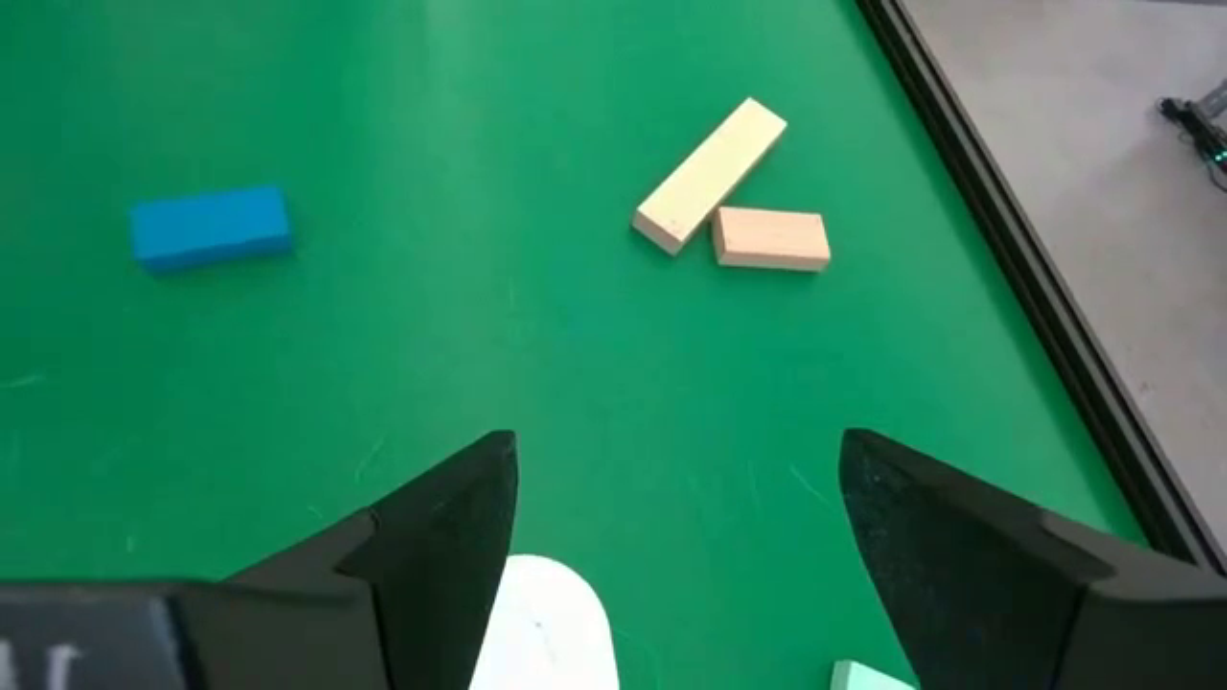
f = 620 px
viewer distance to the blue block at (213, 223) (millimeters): 268
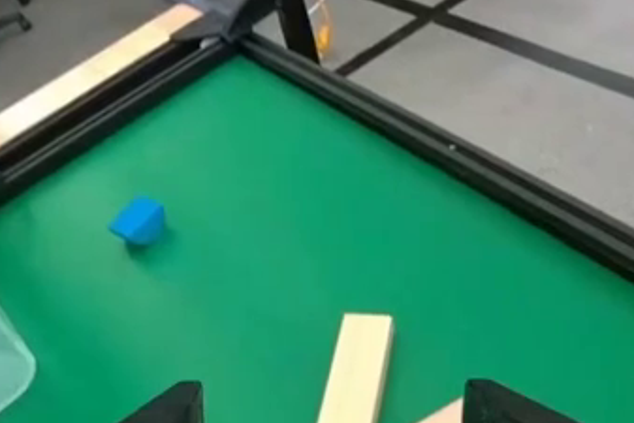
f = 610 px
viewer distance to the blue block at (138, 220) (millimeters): 474
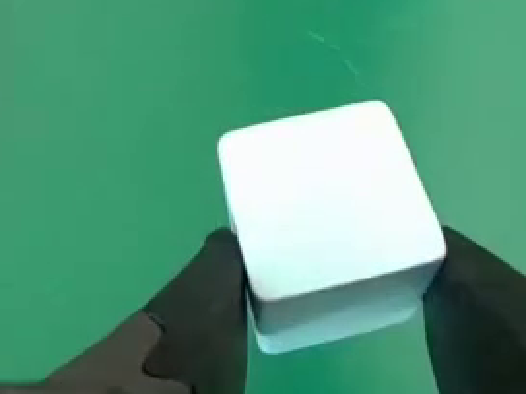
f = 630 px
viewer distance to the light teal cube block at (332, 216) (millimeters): 94
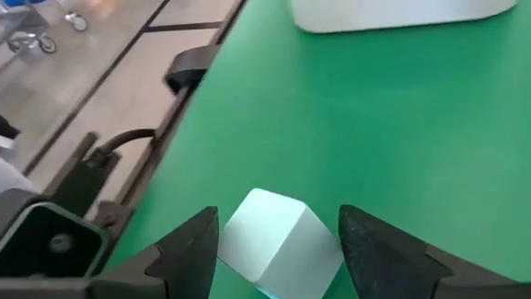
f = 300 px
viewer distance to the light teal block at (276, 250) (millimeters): 90
